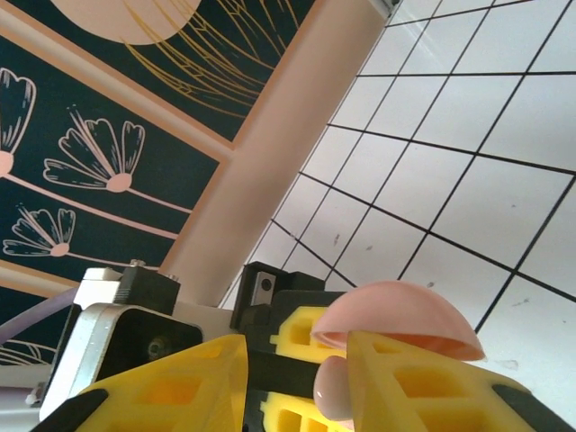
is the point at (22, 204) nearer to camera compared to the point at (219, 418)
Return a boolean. false
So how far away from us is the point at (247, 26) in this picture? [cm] 60.5
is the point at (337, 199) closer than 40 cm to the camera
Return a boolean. false
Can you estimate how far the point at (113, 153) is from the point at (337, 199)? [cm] 37.0
